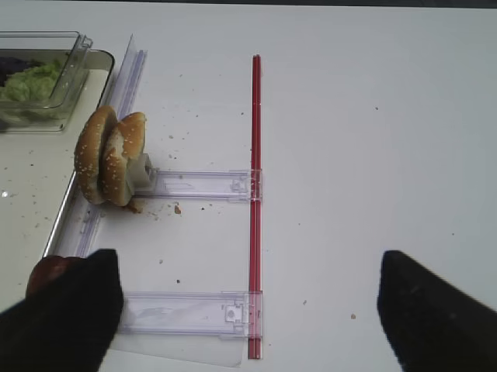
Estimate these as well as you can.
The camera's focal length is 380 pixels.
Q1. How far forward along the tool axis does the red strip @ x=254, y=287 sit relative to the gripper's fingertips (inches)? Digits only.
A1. 7

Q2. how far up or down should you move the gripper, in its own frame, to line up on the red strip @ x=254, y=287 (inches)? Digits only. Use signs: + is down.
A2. 6

